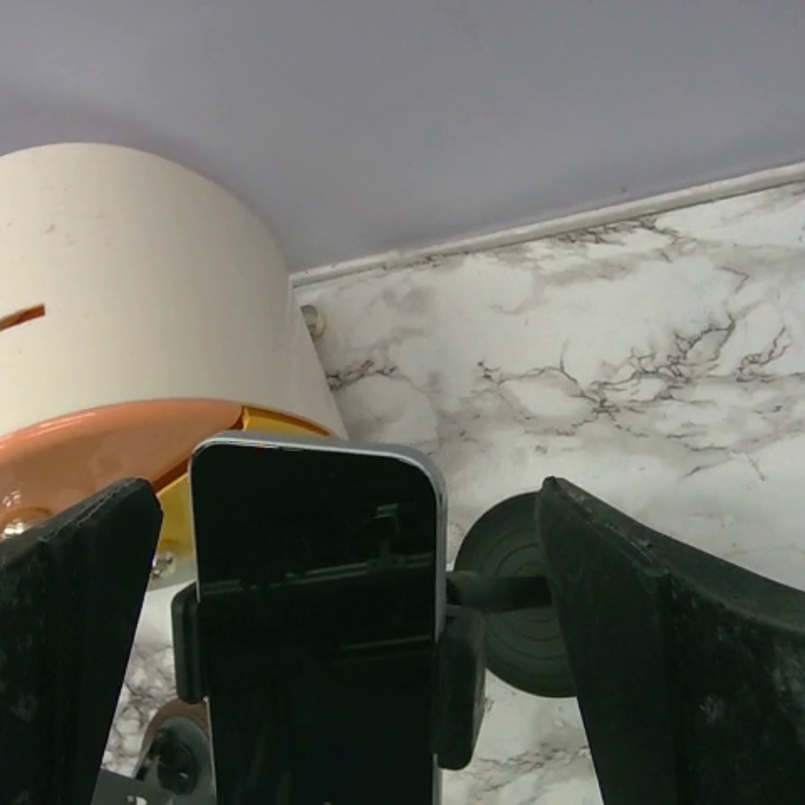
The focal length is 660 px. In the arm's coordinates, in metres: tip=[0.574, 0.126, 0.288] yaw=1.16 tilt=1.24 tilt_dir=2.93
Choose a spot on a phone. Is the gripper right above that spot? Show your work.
Phone: pixel (321, 532)
Where the gripper would land: (374, 502)
Gap right in the image ~ -0.016 m
Gap up in the image ~ -0.006 m
Image right, in the arm's axes = (cos(yaw), sin(yaw)) = (cos(1.16), sin(1.16)) = (0.399, 0.917)
Image up, in the arm's axes = (-sin(yaw), cos(yaw)) = (-0.917, 0.399)
Move = gap right * image right + gap up * image up = -0.016 * (0.399, 0.917) + (-0.006) * (-0.917, 0.399) = (-0.001, -0.017) m
Goal = tip + move = (0.574, 0.126) + (-0.001, -0.017) = (0.573, 0.109) m
Length of the move = sqrt((-0.001)**2 + (-0.017)**2) = 0.017 m
Lined up (within 0.02 m)? 0.017 < 0.02, so yes
